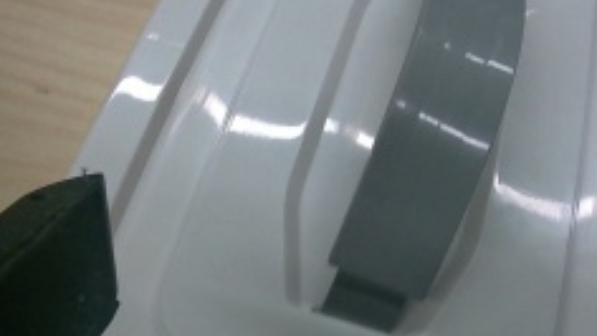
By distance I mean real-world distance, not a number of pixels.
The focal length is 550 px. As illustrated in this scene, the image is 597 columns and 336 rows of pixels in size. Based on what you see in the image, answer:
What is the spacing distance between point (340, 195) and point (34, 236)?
0.10 metres

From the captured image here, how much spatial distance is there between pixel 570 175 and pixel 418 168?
67 mm

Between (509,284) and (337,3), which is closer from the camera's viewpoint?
(509,284)

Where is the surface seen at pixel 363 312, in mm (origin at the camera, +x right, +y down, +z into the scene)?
(16, 35, 135)

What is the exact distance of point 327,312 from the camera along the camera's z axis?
138 mm

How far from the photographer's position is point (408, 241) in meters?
0.12

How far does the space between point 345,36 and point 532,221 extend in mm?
84

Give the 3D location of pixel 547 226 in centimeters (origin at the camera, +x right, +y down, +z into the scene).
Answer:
(7.1, 1.7, 15.4)

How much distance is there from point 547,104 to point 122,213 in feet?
0.44

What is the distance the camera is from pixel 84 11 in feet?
0.63

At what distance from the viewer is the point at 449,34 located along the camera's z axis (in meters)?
0.12

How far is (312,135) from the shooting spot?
6.65 inches

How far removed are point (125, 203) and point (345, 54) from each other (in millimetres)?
83

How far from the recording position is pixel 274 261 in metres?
0.15

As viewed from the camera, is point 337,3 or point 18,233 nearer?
point 18,233

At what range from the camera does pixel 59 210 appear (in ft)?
0.24

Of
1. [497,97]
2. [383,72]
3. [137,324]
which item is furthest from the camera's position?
[383,72]

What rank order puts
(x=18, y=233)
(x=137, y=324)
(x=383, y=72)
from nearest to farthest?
(x=18, y=233), (x=137, y=324), (x=383, y=72)

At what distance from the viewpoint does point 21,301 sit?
6.4 cm

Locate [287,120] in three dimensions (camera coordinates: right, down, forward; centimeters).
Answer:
(-0.3, -1.5, 17.1)

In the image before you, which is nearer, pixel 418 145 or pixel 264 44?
pixel 418 145

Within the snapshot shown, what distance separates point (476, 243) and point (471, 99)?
50 millimetres

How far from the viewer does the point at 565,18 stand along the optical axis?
0.18 metres
